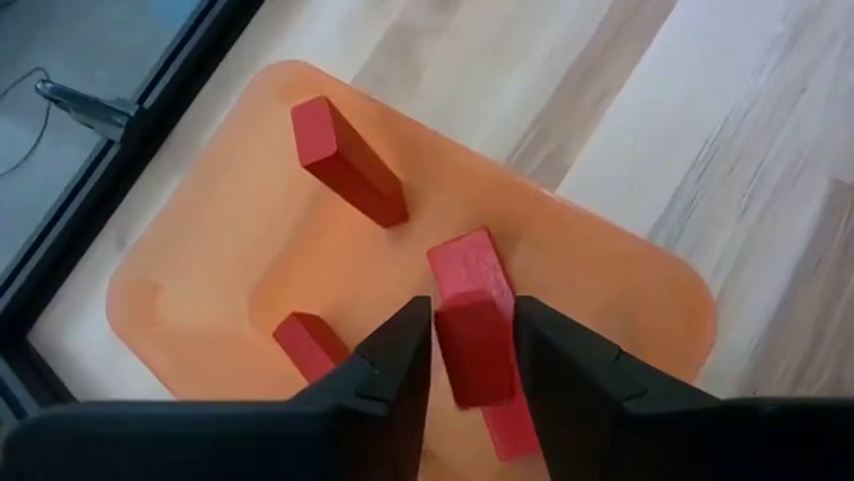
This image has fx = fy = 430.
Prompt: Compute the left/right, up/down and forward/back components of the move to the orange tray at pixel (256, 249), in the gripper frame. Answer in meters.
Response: left 0.11 m, down 0.03 m, forward 0.12 m

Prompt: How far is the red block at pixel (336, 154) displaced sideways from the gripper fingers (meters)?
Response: left 0.04 m

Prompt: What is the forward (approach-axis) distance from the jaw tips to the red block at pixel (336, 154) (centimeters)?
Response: about 5 cm

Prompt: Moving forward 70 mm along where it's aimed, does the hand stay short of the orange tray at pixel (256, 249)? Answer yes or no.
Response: yes

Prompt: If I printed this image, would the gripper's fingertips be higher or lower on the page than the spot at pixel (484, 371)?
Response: higher

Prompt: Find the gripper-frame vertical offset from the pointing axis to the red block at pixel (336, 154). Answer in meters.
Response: up 0.03 m

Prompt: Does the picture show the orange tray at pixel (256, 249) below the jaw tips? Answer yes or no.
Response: no

